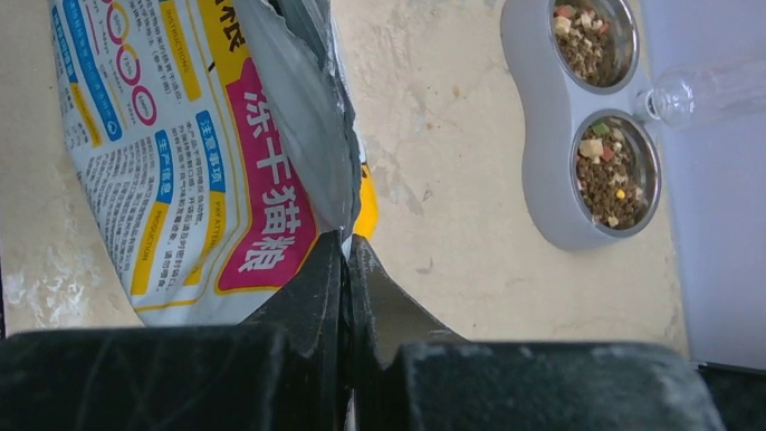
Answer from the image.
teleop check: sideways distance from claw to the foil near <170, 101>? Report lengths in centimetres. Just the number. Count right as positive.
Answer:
-7.2
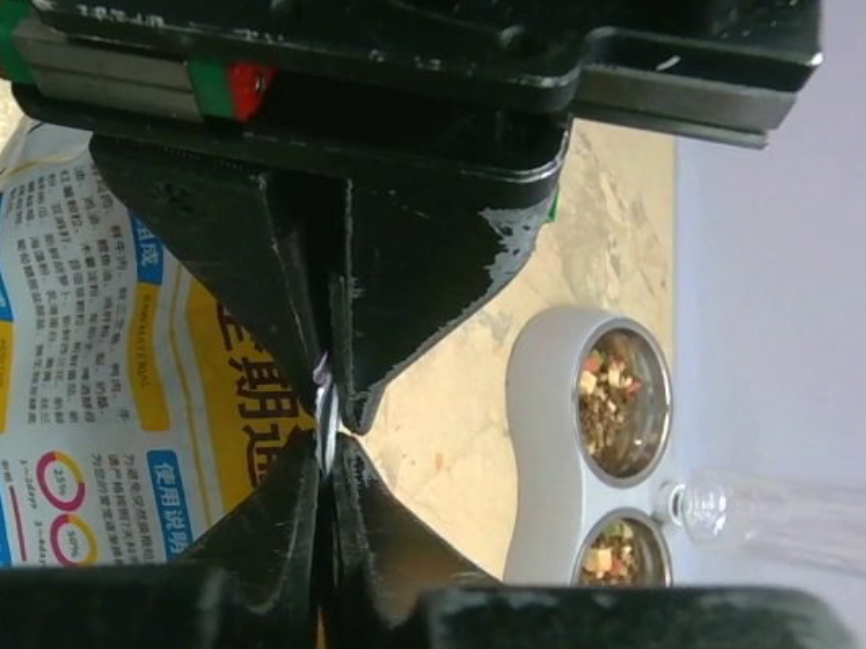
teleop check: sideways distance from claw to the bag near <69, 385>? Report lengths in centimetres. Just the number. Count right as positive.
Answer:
-7.1
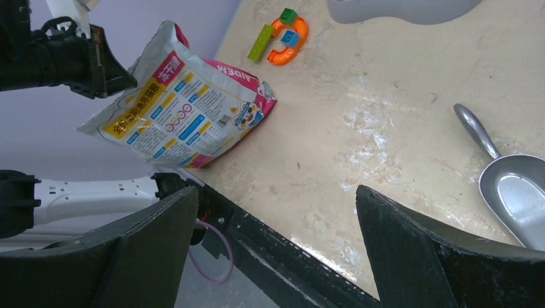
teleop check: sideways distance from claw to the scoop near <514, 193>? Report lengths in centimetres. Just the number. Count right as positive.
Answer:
31.2
